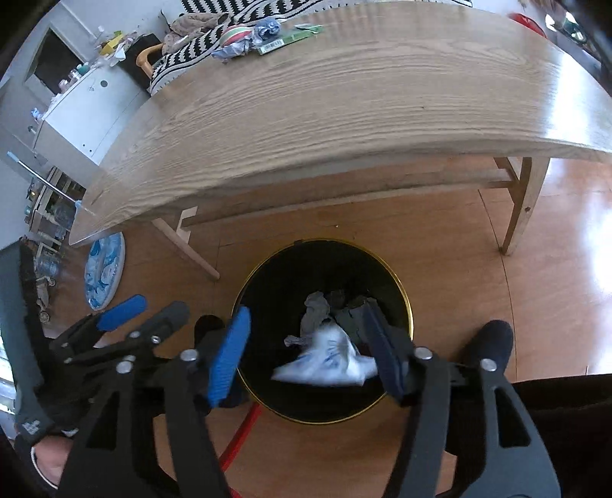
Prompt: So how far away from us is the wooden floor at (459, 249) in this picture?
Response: 47.9 cm

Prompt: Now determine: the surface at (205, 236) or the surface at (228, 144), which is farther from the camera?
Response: The surface at (205, 236)

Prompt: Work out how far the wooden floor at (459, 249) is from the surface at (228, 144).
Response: 53.7 cm

